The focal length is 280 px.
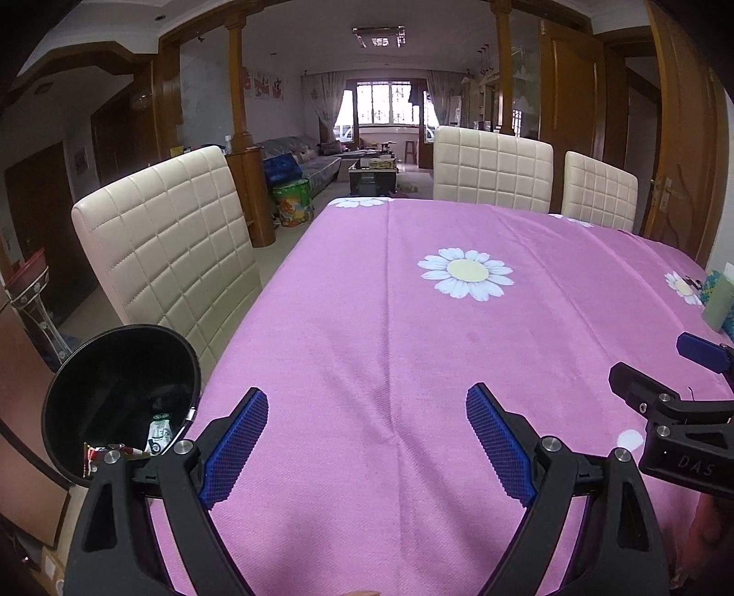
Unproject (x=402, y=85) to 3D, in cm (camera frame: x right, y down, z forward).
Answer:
(71.9, -461.4, 433.8)

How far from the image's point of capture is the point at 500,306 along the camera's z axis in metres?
0.308

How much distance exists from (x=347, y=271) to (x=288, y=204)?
99.65 inches

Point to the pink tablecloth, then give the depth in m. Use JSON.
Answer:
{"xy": [390, 321], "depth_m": 0.292}

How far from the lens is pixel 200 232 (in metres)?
0.486

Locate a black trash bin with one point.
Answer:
(92,381)

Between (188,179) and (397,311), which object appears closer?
(397,311)

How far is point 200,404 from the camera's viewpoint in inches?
8.27

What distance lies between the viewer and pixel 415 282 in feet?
1.150

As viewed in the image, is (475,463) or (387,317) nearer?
(475,463)

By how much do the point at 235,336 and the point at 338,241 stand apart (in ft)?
0.812

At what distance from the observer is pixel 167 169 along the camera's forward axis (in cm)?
38.8

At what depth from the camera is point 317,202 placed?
3.288 metres

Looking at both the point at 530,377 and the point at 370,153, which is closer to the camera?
the point at 530,377

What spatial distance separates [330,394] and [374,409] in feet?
0.127

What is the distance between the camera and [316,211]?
9.903 feet

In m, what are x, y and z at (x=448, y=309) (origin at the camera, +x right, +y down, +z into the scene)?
(0.091, -0.003, 0.306)

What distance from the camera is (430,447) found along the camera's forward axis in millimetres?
180

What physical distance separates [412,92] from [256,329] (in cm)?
617.1
